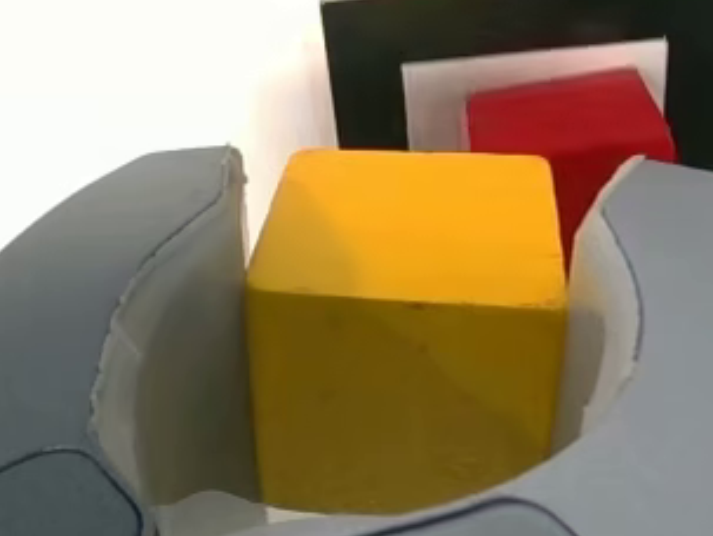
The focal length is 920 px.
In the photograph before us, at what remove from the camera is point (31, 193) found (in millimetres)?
255

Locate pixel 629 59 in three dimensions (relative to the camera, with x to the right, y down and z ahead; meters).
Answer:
(0.064, -0.049, 0.225)

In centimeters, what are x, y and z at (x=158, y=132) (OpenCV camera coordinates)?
(-5.3, -3.6, 24.2)

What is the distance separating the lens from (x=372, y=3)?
220 mm

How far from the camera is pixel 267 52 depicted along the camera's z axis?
0.228 meters

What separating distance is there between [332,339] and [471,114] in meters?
0.119

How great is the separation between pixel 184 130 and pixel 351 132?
4.4 centimetres

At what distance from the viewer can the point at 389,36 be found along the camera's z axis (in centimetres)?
22.4

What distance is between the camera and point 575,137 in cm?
20.1

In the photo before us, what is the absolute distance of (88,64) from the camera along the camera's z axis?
0.232 meters

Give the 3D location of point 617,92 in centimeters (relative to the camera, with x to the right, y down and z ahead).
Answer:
(5.9, -4.0, 21.5)

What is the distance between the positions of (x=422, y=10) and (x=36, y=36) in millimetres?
99

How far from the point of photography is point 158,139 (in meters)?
0.243

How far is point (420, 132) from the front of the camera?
0.238 meters

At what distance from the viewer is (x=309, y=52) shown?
228 millimetres
